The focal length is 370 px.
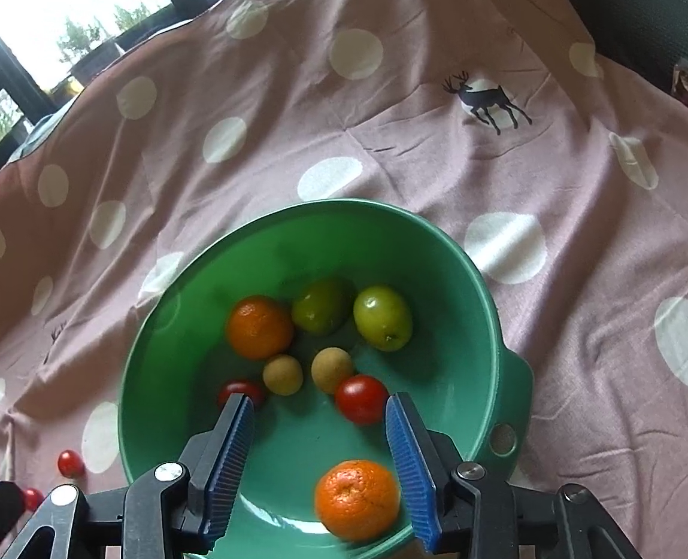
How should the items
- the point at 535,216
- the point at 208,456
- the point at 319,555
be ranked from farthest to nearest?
the point at 535,216 > the point at 319,555 > the point at 208,456

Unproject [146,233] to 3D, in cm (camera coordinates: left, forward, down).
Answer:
(24.0, 40.4, -6.1)

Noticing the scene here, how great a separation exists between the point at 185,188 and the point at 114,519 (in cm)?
43.3

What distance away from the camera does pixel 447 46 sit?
0.36 meters

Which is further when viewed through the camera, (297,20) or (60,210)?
(60,210)

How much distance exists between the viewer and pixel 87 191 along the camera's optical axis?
0.46m

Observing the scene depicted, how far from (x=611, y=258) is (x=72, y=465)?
0.48 metres

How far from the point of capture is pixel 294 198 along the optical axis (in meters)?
0.35

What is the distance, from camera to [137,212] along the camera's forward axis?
42.4 centimetres

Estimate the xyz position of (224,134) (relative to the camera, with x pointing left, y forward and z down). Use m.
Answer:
(0.151, 0.435, -0.190)

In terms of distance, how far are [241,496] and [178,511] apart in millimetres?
157

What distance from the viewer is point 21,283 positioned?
1.539ft

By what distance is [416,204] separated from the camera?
0.983ft

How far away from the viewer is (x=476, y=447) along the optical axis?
4.47 inches

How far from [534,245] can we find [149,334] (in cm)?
27.4

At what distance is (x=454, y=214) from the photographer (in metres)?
0.28

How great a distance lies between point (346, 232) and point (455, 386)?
11.2 centimetres

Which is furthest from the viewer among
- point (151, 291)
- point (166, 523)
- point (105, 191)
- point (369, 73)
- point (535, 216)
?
point (105, 191)

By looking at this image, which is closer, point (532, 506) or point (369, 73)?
point (532, 506)

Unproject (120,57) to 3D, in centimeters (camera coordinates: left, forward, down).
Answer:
(34.4, 42.8, -36.2)

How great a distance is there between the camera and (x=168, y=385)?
215mm

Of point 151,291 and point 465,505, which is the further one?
point 151,291

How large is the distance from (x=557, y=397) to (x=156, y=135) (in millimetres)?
543
